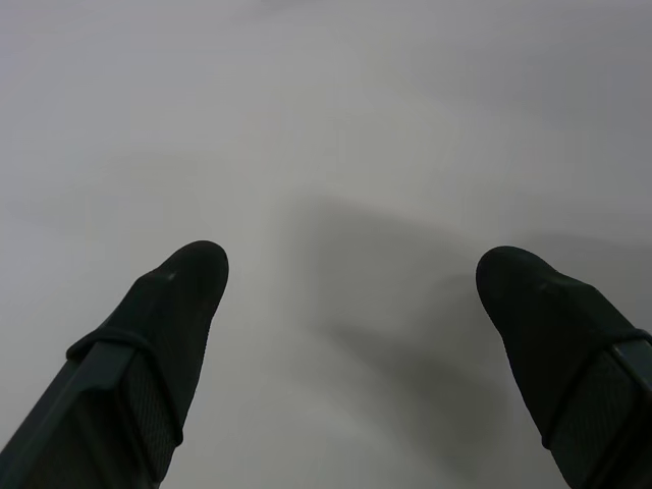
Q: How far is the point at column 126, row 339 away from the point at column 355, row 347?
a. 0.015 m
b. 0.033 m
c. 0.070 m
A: c
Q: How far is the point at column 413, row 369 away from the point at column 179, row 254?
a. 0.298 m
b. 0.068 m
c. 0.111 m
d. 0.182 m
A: b
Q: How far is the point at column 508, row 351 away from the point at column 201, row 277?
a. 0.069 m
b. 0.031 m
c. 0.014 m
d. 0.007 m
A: a
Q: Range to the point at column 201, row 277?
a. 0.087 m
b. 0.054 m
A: a
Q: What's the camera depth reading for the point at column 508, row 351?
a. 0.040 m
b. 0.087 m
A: b
